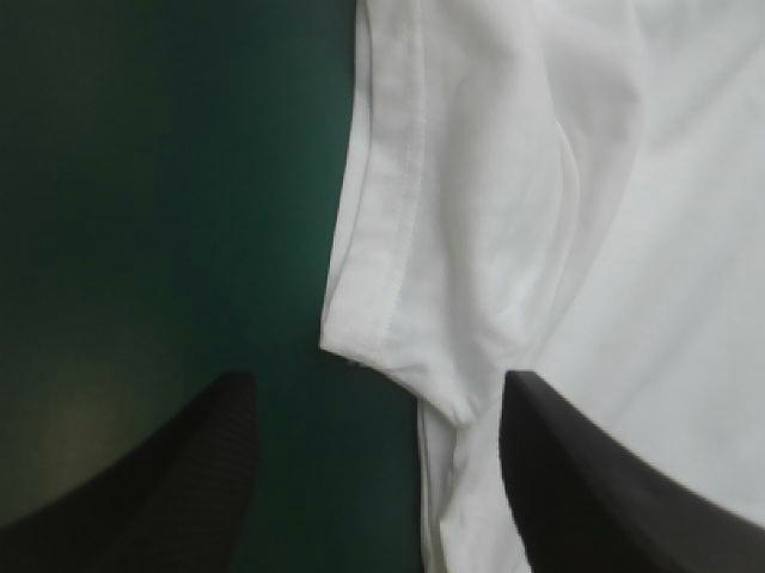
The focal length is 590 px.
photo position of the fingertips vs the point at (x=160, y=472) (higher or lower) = Higher.
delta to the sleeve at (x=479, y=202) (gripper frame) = Right: 3.6 cm, up: 1.5 cm, forward: 10.6 cm.
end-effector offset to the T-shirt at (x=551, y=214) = Right: 6.6 cm, up: 0.7 cm, forward: 11.5 cm.
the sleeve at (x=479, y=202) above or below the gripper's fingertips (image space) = Above.
